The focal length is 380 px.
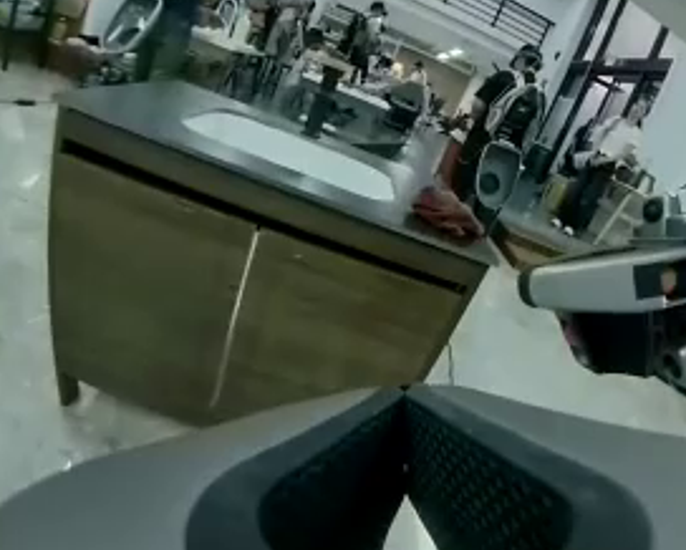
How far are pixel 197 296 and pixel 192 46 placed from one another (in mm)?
2444

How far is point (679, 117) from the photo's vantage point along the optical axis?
10.396 ft

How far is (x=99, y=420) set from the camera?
0.916 meters

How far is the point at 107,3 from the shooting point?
2.745m

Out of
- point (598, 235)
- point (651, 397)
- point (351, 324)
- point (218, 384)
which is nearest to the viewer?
point (351, 324)

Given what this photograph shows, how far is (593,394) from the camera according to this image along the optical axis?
1.729m

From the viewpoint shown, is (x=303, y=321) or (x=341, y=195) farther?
(x=303, y=321)

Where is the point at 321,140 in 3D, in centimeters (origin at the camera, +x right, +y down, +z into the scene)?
(-6.0, -34.4, 94.1)

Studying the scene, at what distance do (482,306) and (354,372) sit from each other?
1662 mm

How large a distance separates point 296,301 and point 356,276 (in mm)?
121

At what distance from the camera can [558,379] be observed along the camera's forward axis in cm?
177.4

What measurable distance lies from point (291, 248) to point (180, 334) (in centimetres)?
30.6

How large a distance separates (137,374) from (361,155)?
29.72 inches

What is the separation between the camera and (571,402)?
1.629 meters

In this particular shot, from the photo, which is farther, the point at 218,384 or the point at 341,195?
the point at 218,384

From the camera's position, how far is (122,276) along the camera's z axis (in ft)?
2.261

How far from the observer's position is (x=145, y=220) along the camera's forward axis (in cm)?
62.8

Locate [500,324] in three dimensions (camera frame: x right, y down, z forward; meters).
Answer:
(0.889, 0.303, 2.086)

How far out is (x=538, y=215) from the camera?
12.979ft

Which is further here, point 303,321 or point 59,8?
point 59,8

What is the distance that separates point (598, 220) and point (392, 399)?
4.563m

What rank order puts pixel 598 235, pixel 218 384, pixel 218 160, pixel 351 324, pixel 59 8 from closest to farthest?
1. pixel 218 160
2. pixel 351 324
3. pixel 218 384
4. pixel 59 8
5. pixel 598 235

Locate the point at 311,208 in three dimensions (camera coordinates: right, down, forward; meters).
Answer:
(-0.050, -0.104, 0.594)
